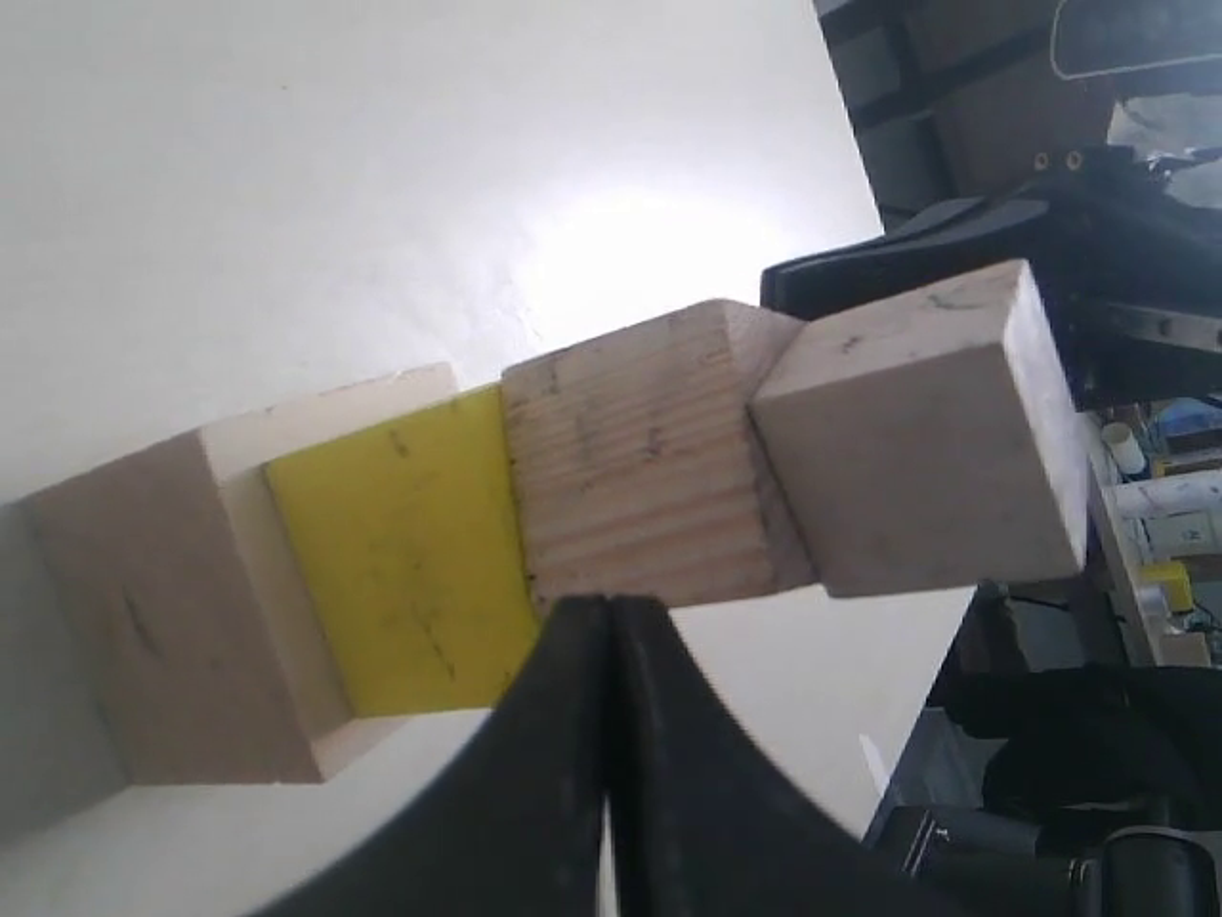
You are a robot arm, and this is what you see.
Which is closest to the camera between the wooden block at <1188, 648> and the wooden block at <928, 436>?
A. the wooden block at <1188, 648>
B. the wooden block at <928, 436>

B.

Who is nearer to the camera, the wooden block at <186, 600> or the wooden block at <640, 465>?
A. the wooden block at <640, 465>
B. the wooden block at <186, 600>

A.

